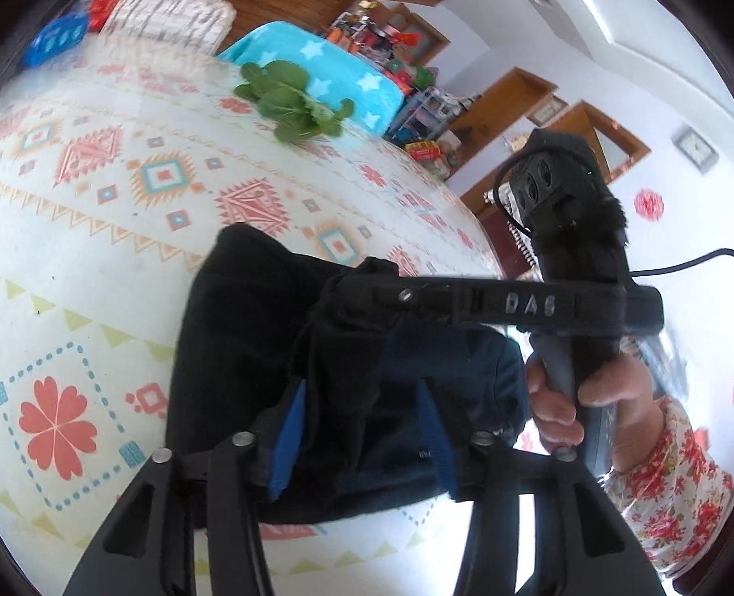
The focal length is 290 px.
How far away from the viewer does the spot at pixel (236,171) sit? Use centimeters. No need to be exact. 24 cm
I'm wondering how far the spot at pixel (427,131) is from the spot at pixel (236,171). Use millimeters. 4032 mm
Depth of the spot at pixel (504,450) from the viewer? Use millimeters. 65 mm
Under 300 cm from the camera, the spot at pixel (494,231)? Yes
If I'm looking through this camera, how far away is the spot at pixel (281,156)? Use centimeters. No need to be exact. 31 cm
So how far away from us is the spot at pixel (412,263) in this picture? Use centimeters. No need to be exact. 36 cm
